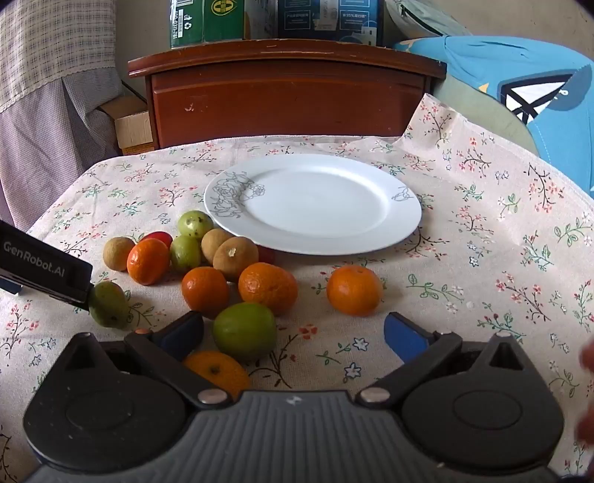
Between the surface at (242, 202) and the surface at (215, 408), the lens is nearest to the surface at (215, 408).
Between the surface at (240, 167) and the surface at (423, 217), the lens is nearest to the surface at (423, 217).
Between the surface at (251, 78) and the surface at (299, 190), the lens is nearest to the surface at (299, 190).
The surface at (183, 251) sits 18.1 cm from the camera.
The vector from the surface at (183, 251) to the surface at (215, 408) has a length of 14.5 cm.
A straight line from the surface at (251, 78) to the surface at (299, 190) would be 21.1 cm long.
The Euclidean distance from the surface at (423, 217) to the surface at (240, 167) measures 20.7 cm.
